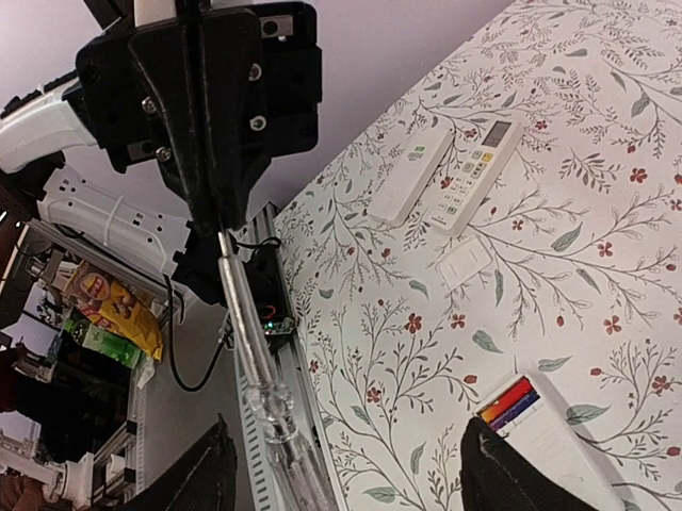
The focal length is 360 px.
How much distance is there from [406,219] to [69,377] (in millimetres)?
3471

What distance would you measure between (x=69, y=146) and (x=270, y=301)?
0.317 metres

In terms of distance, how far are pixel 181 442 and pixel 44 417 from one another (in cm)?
270.5

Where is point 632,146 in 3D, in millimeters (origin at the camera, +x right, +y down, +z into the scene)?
(264, -98, 249)

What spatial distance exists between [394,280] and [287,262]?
20.8 cm

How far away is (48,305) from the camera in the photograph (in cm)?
275.5

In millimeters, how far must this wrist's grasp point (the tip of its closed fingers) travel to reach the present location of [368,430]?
238

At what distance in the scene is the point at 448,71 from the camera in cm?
50.0

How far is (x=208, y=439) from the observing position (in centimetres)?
8.0

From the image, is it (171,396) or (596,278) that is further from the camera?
(171,396)

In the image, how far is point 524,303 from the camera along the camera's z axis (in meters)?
0.266

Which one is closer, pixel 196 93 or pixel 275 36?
pixel 196 93

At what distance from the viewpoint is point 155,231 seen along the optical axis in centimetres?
39.1

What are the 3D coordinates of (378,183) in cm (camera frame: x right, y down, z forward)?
(4.8, -9.3, 47.5)

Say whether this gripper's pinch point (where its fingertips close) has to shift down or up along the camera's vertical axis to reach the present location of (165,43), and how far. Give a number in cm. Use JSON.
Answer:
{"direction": "up", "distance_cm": 12.0}

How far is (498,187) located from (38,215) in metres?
0.519

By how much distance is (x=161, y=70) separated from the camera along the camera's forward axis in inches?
3.50

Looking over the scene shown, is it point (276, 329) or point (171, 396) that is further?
point (171, 396)

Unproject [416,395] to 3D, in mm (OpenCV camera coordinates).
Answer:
(63, 122, 293)

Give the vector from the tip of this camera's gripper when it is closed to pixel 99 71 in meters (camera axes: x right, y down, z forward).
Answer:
(-0.092, -0.120, 0.010)

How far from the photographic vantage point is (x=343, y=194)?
1.703ft

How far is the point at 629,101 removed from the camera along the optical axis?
10.47 inches

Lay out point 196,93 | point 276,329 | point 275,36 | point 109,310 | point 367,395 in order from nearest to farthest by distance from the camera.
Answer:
point 196,93 < point 275,36 < point 367,395 < point 276,329 < point 109,310

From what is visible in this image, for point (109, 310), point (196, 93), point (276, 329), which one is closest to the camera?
point (196, 93)

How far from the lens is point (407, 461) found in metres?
0.264

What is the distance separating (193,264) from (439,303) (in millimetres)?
284

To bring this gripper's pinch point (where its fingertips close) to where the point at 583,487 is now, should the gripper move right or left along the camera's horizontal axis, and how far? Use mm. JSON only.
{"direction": "right", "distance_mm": 146}
